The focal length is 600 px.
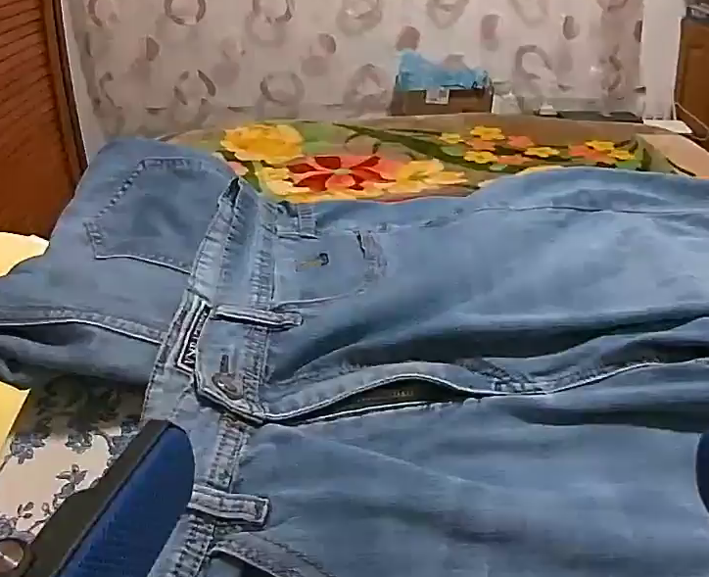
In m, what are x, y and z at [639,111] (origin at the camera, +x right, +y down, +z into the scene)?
(1.106, -0.697, 2.118)

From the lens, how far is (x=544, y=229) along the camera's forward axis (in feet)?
1.447

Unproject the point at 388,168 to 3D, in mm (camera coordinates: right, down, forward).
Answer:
(70, -259, 1292)

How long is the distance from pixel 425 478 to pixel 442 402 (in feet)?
0.225

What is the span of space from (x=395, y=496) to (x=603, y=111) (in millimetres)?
2237

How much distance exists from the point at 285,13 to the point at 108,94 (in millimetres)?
738

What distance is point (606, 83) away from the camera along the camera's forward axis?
6.811 feet

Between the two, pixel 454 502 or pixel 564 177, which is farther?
pixel 564 177

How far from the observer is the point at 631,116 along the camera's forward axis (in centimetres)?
210.6

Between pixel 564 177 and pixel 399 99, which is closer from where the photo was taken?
pixel 564 177

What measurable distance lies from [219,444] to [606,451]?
0.188 metres

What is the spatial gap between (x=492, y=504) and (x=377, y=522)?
0.158 ft

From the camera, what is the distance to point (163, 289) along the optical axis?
0.370m

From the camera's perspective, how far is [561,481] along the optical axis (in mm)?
260

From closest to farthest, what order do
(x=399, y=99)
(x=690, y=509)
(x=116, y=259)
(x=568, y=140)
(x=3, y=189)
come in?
(x=690, y=509), (x=116, y=259), (x=3, y=189), (x=568, y=140), (x=399, y=99)

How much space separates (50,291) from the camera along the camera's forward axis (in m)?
0.332

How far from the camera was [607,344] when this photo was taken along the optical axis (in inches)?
12.53

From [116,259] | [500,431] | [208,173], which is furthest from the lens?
[208,173]

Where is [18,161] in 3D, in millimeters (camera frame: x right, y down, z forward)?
(-661, -233, 1030)

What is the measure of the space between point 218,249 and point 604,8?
6.765ft

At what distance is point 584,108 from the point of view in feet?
6.974

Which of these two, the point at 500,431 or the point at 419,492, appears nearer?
the point at 419,492

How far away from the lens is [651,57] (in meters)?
2.035
